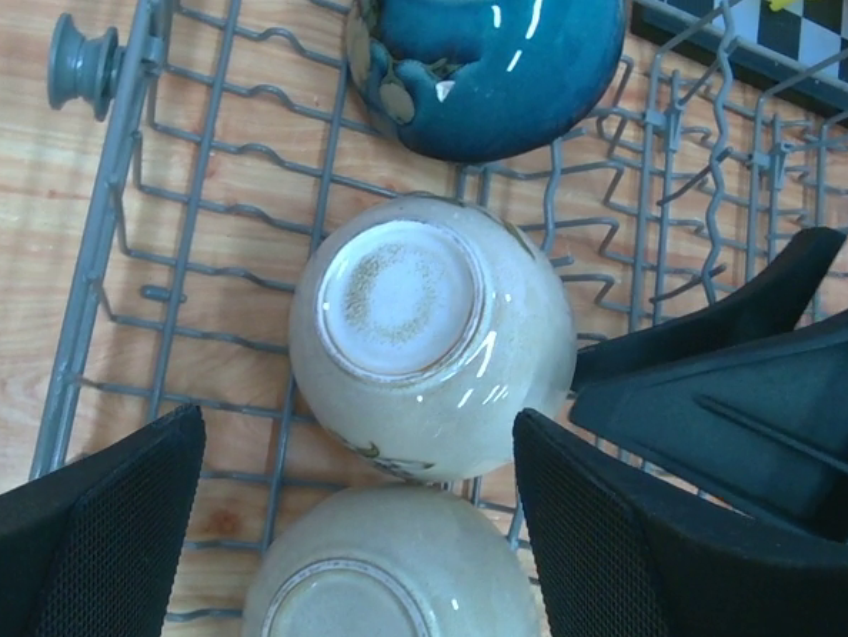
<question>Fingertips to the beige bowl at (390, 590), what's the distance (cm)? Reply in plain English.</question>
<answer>Straight-line range from the fingertips to the beige bowl at (390, 590): 7.5 cm.</answer>
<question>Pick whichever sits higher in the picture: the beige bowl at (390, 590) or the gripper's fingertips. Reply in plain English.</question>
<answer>The gripper's fingertips are higher in the picture.</answer>
